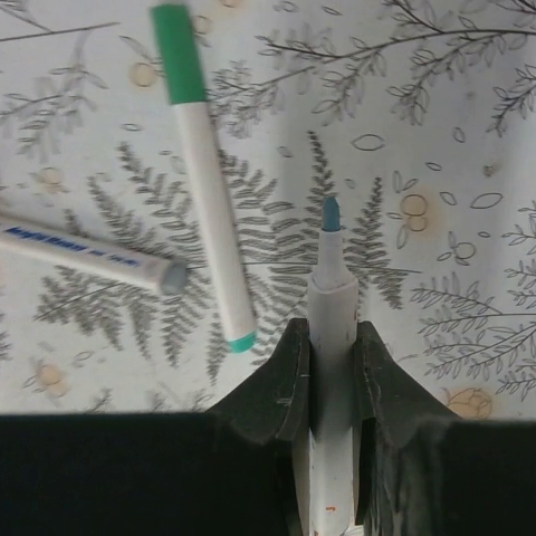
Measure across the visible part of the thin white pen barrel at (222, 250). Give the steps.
Actual size ≈ 8.6 cm
Edge pixels: (189, 103), (243, 338)
Size in pixels = sqrt((243 - 189)^2 + (338 - 103)^2) = 241 px
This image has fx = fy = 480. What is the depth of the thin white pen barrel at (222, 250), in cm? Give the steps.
Depth = focal length * actual size / size in pixels = 480 * 8.6 / 241 = 17.1 cm
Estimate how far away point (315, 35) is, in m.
0.158
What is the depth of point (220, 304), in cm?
18.0
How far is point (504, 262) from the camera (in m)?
0.171
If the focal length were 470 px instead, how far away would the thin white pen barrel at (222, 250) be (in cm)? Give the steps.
Depth = focal length * actual size / size in pixels = 470 * 8.6 / 241 = 16.8 cm
